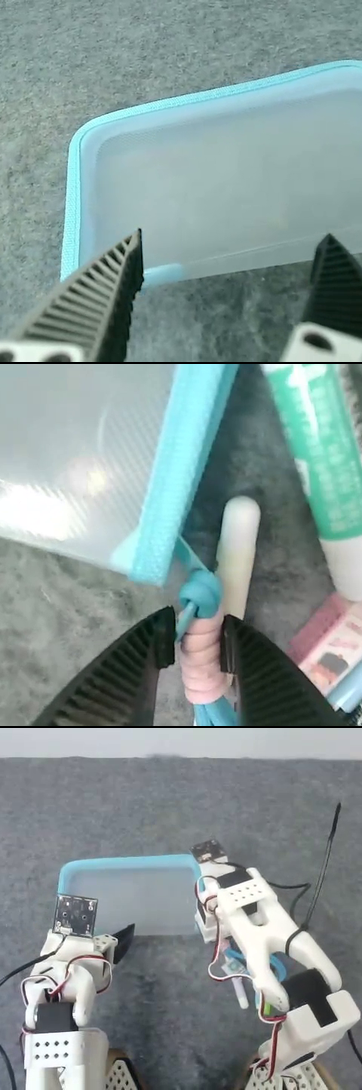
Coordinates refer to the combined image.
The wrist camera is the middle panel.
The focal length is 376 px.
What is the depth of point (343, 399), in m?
0.095
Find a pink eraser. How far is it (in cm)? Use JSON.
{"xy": [339, 644], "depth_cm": 12.3}
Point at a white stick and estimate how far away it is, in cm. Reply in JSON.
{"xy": [238, 549], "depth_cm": 11.6}
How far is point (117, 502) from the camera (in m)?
0.119
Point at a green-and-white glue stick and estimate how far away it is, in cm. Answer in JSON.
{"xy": [335, 474], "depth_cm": 10.1}
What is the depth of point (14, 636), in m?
0.141
